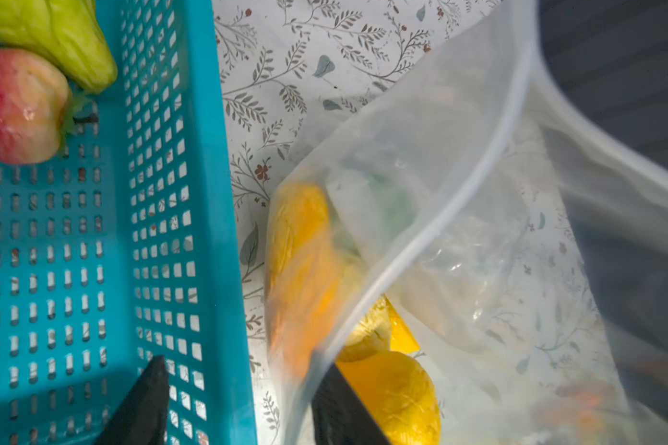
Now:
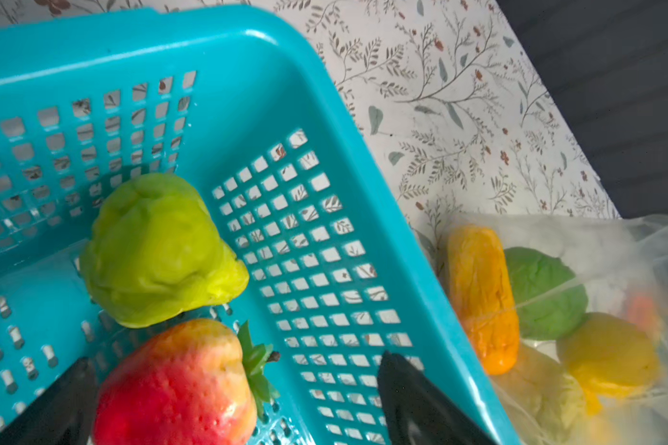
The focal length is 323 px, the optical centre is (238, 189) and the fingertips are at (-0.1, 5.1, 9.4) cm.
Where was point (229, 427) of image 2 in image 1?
[8, 109]
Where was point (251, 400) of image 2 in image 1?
[45, 118]
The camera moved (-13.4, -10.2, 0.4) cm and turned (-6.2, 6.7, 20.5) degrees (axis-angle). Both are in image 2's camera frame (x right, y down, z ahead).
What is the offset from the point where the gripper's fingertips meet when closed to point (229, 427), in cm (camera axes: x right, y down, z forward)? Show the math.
Match in image 1: (8, 109)
Lens distortion: small
Corrected for the turn = (8, 109) rotated by (6.2, -6.7, -20.5) degrees = (-82, 166)
Parallax in x = -82 - 229 = -311 px
Pixels from centre = -82 - 238 = -320 px
Depth = (focal length * move right - pixels from centre * move ahead) / parallax = (323 * (-13.4) - (-320) * 0.4) / (-311) = (-4328.2 - (-128)) / (-311) = -4200.2 / (-311) = 13.5 cm
Right of the camera: about -0.4 cm
Down from the camera: about 9.3 cm
Offset = (right, down, depth) - fingertips = (-0.4, 9.3, 13.5) - (-0.1, 5.1, 9.4) = (-0.3, 4.2, 4.1) cm
Would closing now pinch that exact spot? no
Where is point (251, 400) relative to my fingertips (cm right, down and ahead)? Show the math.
Match in image 1: (45, 118)
Lens distortion: small
Corrected for the turn = (45, 118) rotated by (6.2, -6.7, -20.5) degrees = (-35, 161)
Parallax in x = -35 - 251 = -286 px
Pixels from centre = -35 - 238 = -273 px
Depth = (focal length * move right - pixels from centre * move ahead) / parallax = (323 * (-13.4) - (-273) * 0.4) / (-286) = (-4328.2 - (-109.2)) / (-286) = -4219 / (-286) = 14.8 cm
Right of the camera: about 0.6 cm
Down from the camera: about 9.1 cm
Offset = (right, down, depth) - fingertips = (0.6, 9.1, 14.8) - (-0.1, 5.1, 9.4) = (0.7, 4.0, 5.4) cm
Would closing now pinch that exact spot? no
